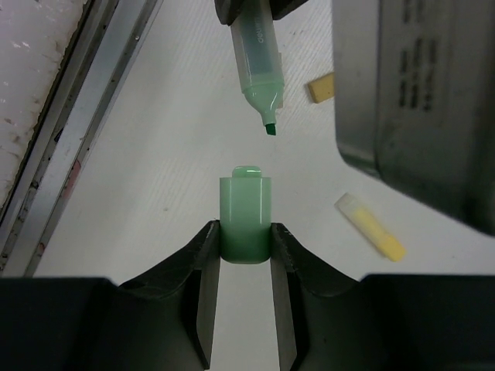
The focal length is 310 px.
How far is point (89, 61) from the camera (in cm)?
29.7
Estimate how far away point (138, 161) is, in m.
0.313
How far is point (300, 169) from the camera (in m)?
0.346
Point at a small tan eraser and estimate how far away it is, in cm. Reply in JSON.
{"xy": [320, 88], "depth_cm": 31.2}
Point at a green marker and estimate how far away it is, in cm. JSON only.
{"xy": [253, 31], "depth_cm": 15.8}
